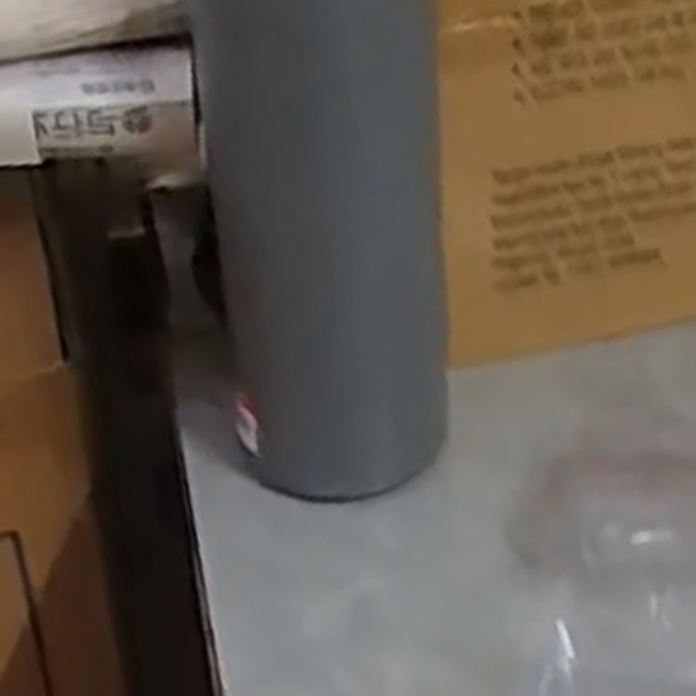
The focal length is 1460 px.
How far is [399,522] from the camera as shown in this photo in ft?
1.817

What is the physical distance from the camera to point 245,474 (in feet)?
1.907

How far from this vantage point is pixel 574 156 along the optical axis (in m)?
0.601

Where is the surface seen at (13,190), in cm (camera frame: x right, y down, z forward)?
(-13.9, -6.6, 61.5)

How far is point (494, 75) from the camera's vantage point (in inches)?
22.50

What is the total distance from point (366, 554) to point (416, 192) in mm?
133

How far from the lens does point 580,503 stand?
21.20 inches

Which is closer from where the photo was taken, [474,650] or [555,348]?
[474,650]

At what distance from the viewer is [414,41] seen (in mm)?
474

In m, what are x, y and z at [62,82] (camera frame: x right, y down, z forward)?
(-0.104, -0.097, 0.535)

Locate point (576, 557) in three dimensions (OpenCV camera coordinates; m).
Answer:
(0.079, 0.073, 0.511)

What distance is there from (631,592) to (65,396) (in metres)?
0.304

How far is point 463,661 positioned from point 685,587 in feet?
0.256

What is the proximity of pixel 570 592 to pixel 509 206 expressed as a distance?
17.7cm

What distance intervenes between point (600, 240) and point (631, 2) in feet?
0.349

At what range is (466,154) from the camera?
586mm

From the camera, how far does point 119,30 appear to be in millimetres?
540

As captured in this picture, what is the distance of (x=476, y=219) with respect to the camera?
60.3 centimetres

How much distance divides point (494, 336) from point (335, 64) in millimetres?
191
